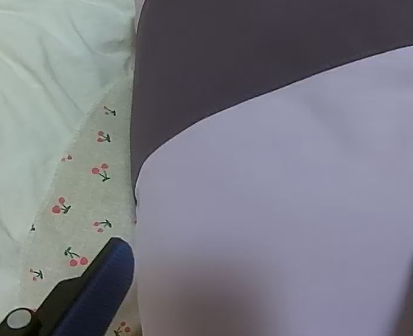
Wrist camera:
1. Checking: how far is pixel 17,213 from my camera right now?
I'd estimate 22.9 cm.
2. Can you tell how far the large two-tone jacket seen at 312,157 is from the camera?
12.6 cm or so.
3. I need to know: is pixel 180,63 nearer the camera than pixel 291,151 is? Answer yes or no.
No.
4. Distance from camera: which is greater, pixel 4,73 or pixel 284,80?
Farther: pixel 4,73
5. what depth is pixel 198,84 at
Maybe 16.3 cm.
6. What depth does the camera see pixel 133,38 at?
Approximately 32.6 cm.
